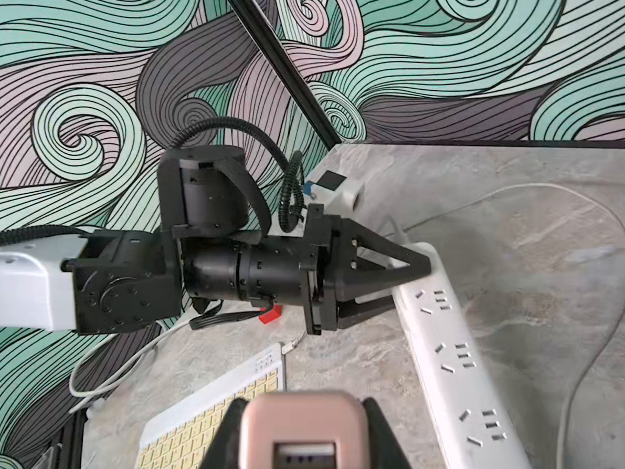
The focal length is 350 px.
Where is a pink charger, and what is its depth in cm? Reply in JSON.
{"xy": [305, 456], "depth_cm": 7.5}
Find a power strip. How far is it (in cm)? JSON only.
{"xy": [457, 374], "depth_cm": 23.2}
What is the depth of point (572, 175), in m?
0.351
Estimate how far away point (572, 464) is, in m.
0.219
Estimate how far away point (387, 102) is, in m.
0.604
